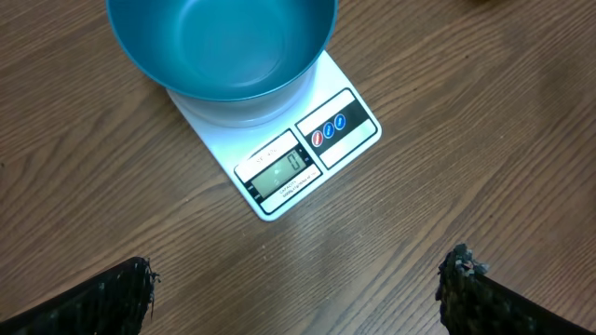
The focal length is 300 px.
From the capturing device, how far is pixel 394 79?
0.332 metres

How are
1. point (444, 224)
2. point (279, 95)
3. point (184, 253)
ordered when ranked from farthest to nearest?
point (444, 224), point (184, 253), point (279, 95)

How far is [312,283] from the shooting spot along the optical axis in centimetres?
29.5

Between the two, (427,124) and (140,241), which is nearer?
(140,241)

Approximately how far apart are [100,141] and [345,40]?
0.901 feet

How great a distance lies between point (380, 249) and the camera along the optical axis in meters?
0.305

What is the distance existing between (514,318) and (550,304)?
1.139 ft

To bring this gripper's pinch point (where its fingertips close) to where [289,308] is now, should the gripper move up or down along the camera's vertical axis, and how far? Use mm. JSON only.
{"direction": "down", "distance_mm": 101}

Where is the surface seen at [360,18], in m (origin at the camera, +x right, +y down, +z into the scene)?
(0.069, -0.169, 0.339)

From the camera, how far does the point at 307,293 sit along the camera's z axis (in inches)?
11.55

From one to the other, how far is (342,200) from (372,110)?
0.337 ft

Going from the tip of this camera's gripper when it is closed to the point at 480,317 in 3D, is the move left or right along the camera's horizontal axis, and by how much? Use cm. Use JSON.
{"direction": "right", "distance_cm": 4.8}

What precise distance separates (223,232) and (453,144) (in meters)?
0.258

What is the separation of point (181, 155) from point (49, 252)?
14.7cm

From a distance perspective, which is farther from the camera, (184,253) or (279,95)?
(184,253)

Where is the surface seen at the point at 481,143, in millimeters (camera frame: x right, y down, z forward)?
(201, -27, 331)

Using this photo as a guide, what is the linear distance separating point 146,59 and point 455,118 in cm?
30.8

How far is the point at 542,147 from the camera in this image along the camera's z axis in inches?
13.25

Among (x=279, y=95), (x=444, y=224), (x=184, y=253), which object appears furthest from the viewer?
(x=444, y=224)

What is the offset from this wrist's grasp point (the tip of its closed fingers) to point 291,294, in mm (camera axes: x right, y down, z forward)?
(-6, 88, 197)

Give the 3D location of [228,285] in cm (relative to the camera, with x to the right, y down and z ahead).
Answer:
(-6.7, 11.2, 28.8)

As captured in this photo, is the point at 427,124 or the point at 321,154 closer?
the point at 321,154

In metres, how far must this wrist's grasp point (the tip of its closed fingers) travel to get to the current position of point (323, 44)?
0.175

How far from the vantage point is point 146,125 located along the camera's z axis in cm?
30.2

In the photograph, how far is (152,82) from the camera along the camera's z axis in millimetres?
309

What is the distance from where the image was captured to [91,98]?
0.986 ft

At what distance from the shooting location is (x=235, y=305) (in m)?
0.286
